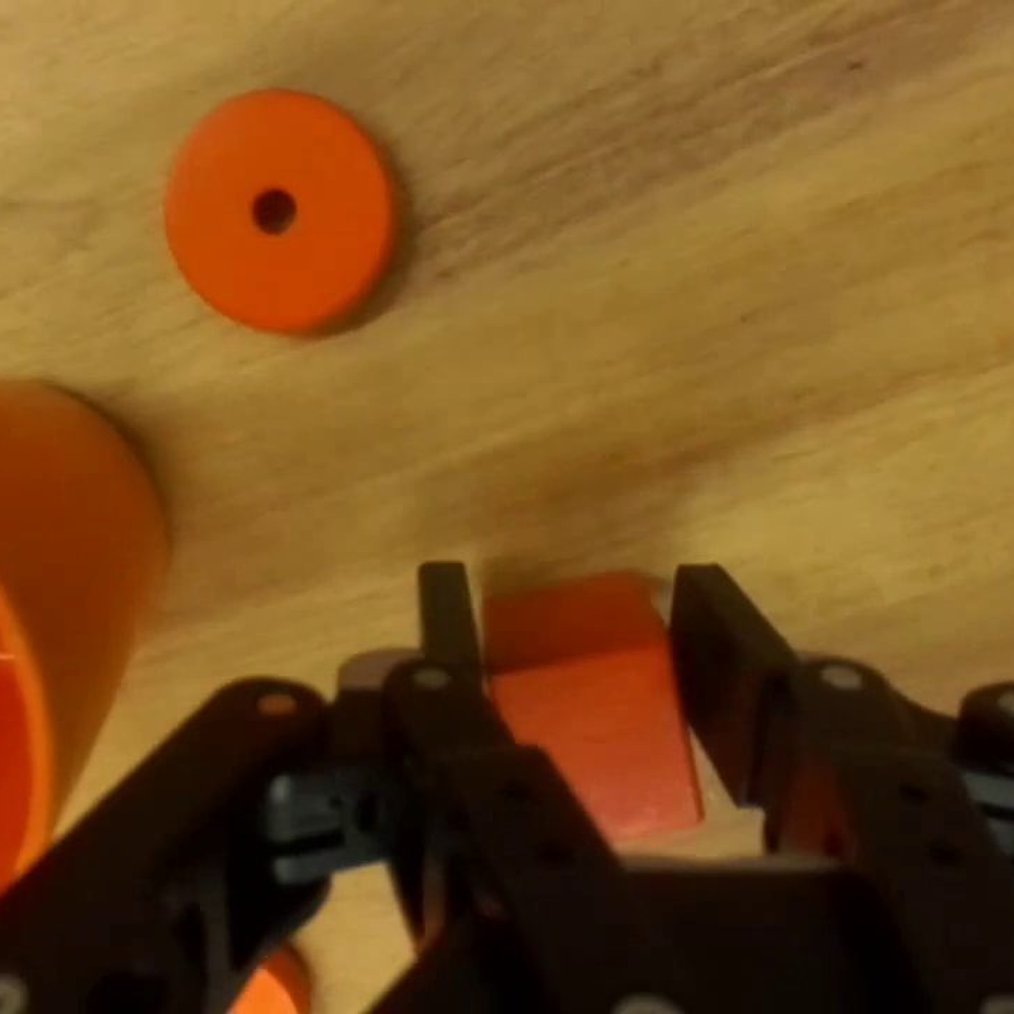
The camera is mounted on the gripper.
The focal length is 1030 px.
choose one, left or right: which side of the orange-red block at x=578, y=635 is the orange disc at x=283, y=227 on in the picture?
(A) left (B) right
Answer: (A) left
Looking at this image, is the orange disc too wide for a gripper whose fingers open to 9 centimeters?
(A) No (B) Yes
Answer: (A) No
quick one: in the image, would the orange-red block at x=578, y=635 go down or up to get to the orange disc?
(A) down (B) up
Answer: (B) up
